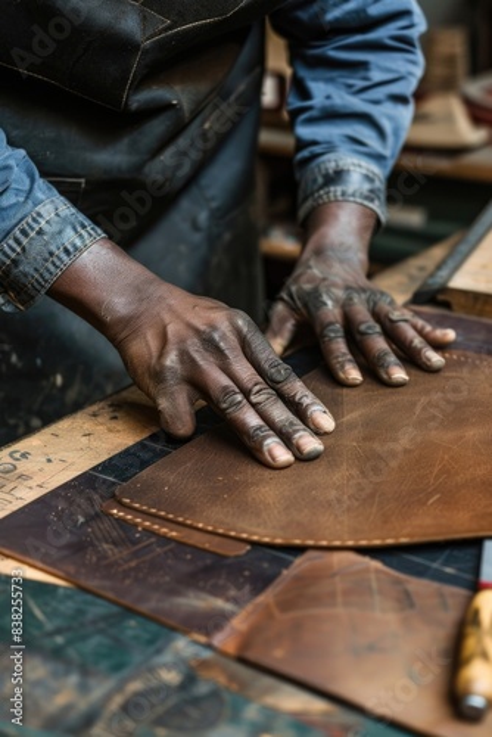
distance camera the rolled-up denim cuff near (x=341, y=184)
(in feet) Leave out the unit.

5

